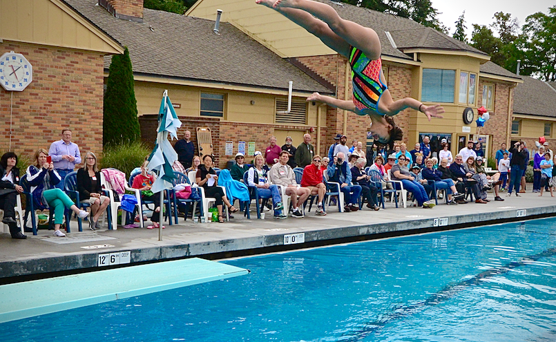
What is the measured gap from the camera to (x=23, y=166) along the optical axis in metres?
12.2

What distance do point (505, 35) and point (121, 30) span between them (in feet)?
177

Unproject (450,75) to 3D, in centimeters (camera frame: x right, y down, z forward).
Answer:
(753, -416, 2627)

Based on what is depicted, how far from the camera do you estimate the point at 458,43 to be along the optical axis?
2718 cm

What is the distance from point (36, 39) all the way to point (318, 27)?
357 inches

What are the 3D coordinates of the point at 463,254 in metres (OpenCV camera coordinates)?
(3.49, 1.58, 11.42)

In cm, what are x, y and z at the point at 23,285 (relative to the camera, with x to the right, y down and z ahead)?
(-305, 136, 725)

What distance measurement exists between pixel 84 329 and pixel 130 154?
7.75 meters

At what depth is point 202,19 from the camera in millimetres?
25875

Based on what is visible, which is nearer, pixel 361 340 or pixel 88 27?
pixel 361 340

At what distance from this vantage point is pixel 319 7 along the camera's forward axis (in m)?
5.45

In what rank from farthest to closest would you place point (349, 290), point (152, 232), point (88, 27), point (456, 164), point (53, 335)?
1. point (456, 164)
2. point (88, 27)
3. point (152, 232)
4. point (349, 290)
5. point (53, 335)

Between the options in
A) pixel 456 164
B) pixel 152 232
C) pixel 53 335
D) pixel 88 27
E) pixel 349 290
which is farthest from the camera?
pixel 456 164

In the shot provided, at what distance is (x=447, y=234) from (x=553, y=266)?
317 cm

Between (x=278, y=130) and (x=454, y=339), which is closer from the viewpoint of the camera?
(x=454, y=339)

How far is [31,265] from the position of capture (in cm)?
760

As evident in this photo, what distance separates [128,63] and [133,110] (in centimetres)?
127

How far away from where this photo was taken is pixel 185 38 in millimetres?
22912

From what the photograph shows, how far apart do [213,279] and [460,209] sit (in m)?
9.51

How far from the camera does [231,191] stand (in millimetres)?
12174

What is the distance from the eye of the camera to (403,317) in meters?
7.42

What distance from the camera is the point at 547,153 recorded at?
22137mm

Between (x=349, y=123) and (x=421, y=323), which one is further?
(x=349, y=123)
